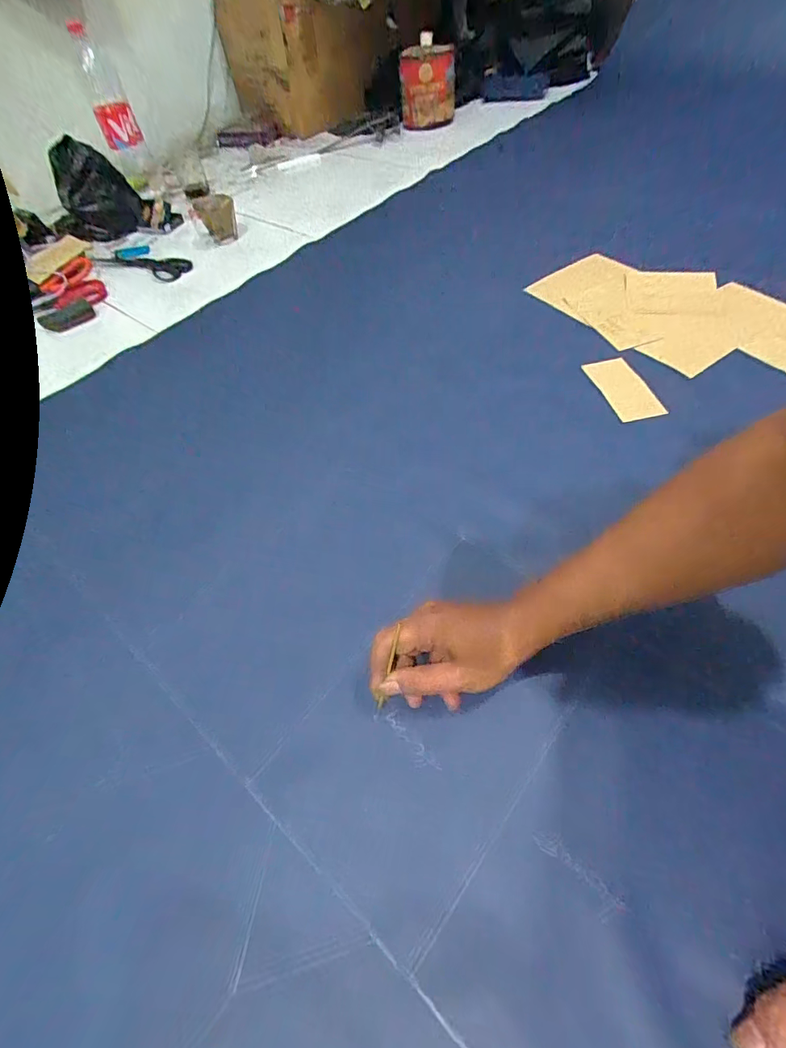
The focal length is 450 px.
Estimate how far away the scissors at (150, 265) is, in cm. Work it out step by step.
Edges: (97, 260), (192, 264)
Actual span across the view: about 18.9 cm
Apparent span = sqrt((192 - 97)^2 + (264 - 260)^2) = 95 px
Depth = focal length * actual span / apparent span = 450 * 18.9 / 95 = 89.5 cm
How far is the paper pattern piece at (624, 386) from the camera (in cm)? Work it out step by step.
Edges: (582, 366), (666, 413)
Actual span across the view: about 12.8 cm
Apparent span = sqrt((666 - 582)^2 + (413 - 366)^2) = 96 px
Depth = focal length * actual span / apparent span = 450 * 12.8 / 96 = 60.0 cm
